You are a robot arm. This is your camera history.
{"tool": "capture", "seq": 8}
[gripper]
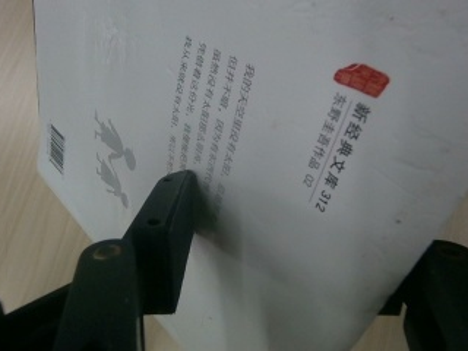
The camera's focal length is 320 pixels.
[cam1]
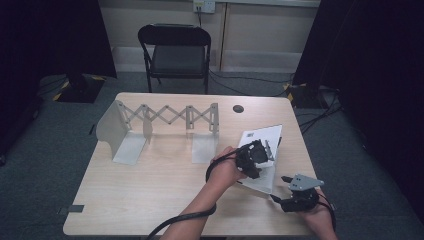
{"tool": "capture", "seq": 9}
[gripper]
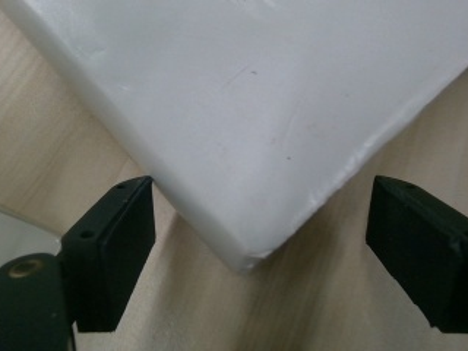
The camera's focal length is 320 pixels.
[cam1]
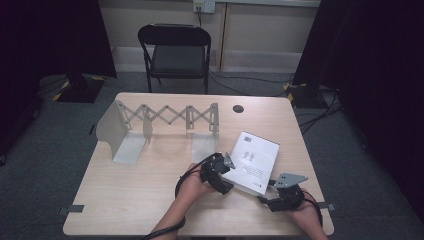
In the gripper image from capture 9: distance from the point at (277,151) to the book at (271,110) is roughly 0.5 in
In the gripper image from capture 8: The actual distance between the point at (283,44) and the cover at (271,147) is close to 1.0 in.
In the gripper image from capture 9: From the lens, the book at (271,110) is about 3.5 in away.
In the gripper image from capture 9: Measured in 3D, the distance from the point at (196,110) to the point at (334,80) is 1.6 in.
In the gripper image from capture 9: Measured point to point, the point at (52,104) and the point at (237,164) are 3.9 in apart.
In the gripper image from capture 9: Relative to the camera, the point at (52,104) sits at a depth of 5.4 in.
